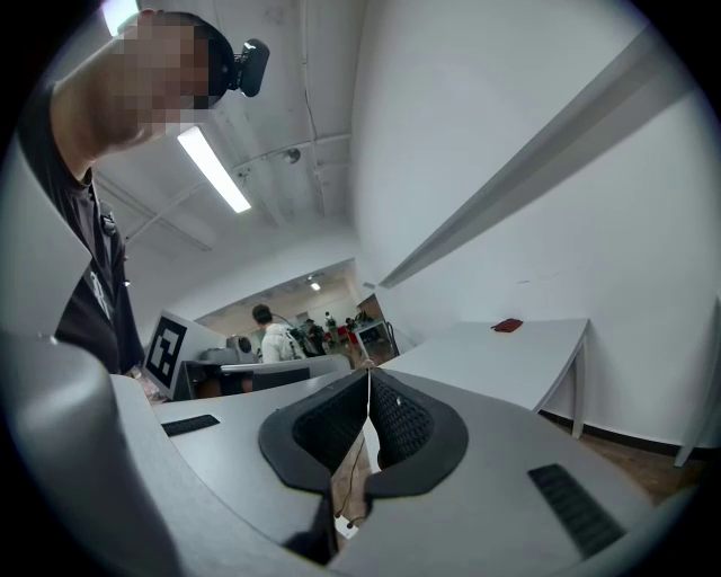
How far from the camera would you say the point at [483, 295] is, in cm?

Roughly 94.7 cm

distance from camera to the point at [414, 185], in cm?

Roughly 98.3 cm

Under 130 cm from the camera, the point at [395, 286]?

No

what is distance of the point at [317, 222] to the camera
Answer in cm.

Roughly 287.3 cm

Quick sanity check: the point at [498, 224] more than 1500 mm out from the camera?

No

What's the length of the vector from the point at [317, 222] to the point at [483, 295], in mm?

Roughly 2774 mm

